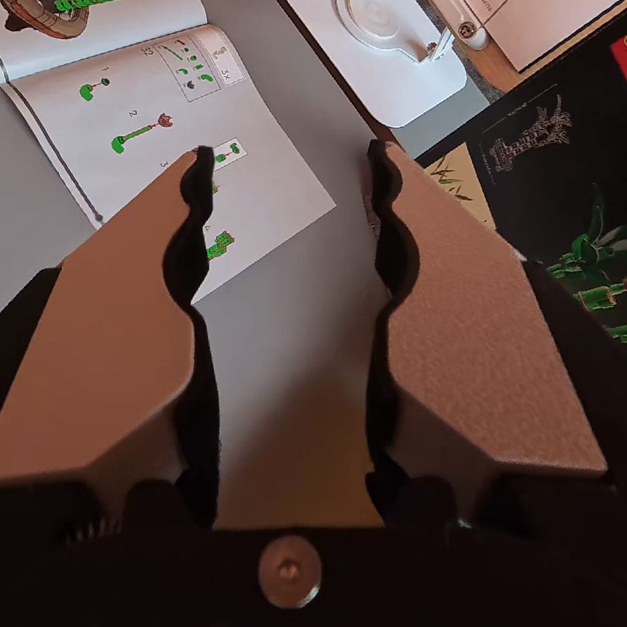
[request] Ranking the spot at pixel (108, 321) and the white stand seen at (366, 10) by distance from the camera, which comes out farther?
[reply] the white stand seen at (366, 10)
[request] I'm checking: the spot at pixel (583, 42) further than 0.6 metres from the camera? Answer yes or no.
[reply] no
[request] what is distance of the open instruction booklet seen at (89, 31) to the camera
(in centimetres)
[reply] around 35.2 centimetres
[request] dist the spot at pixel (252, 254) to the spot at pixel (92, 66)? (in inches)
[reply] around 7.1 inches
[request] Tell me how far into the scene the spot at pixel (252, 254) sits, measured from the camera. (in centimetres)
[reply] around 39.4 centimetres
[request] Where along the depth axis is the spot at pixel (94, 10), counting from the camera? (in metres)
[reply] around 0.357 metres
